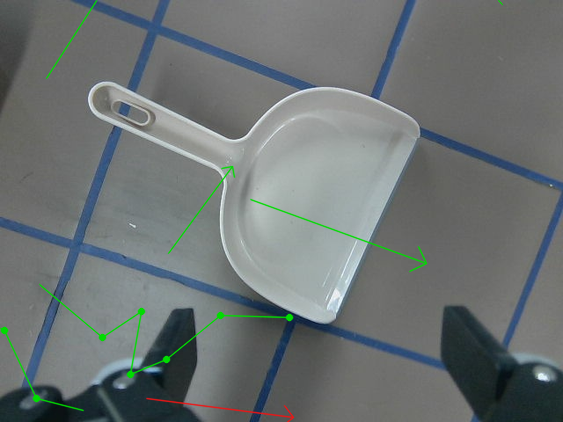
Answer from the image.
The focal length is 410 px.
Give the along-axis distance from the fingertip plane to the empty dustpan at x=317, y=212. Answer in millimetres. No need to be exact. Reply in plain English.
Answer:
Only counting the approach direction, the empty dustpan at x=317, y=212 is forward of the fingertip plane by 279 mm.
